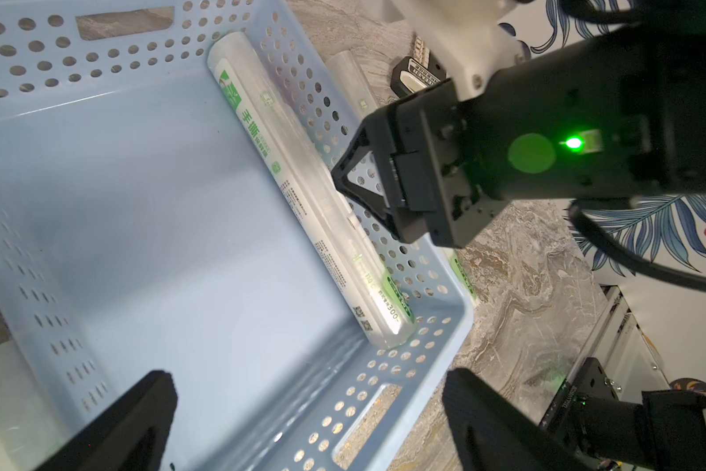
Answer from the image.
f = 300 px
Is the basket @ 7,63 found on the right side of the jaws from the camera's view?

No.

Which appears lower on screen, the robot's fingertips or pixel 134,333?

The robot's fingertips.

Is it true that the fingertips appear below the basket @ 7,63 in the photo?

Yes.

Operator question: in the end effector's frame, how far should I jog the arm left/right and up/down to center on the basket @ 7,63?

Left: 195 millimeters; up: 87 millimeters.

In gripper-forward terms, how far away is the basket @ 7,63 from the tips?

About 150 millimeters.

